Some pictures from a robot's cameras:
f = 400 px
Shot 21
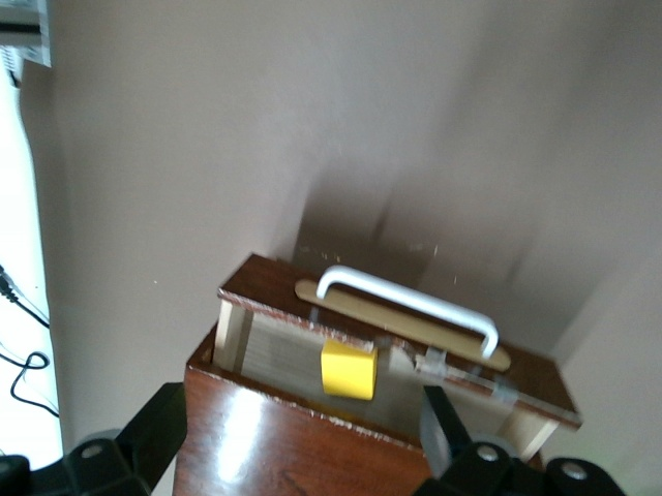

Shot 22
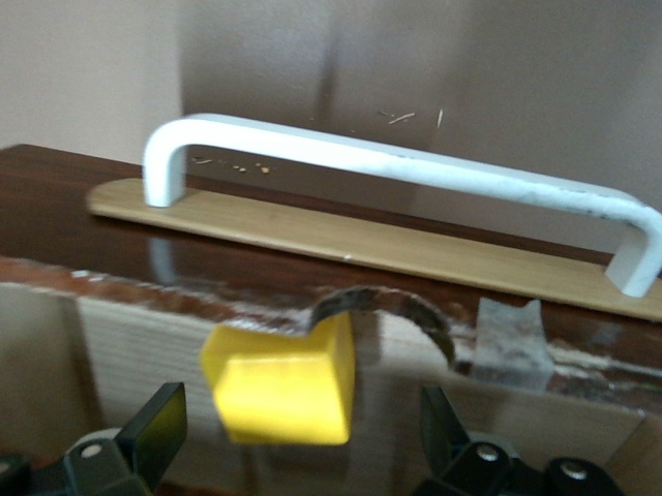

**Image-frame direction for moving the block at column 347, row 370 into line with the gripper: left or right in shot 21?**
left

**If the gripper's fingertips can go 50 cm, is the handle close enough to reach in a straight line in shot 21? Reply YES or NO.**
YES

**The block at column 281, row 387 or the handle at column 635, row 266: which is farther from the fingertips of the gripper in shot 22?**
the handle

